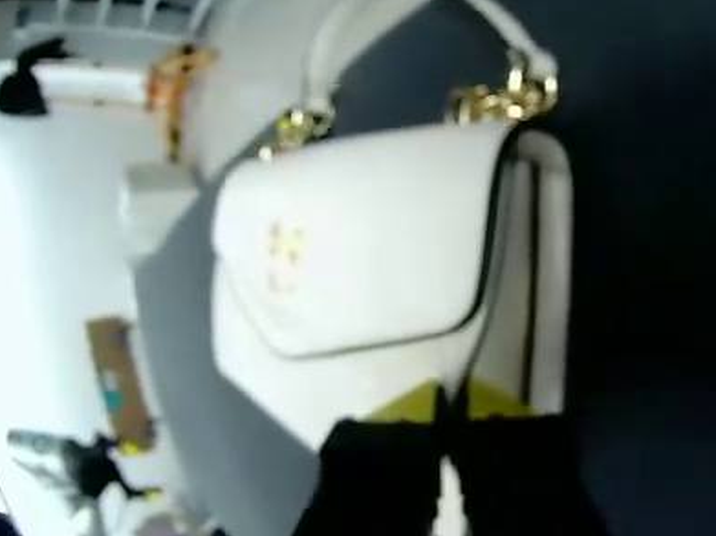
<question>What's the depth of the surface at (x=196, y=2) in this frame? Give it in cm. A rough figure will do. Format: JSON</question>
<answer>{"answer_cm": 277}</answer>
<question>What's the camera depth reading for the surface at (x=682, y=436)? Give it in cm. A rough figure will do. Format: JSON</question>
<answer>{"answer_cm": 9}</answer>
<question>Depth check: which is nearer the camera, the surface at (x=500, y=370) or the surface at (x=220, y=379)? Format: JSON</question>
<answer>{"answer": "surface at (x=500, y=370)"}</answer>
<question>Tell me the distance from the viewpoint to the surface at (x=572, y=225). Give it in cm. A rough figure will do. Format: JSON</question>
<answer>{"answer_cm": 12}</answer>
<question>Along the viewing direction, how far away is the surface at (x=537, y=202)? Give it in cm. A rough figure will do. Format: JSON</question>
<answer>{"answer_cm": 12}</answer>
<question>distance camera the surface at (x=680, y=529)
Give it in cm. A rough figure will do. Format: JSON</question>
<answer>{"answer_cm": 9}</answer>
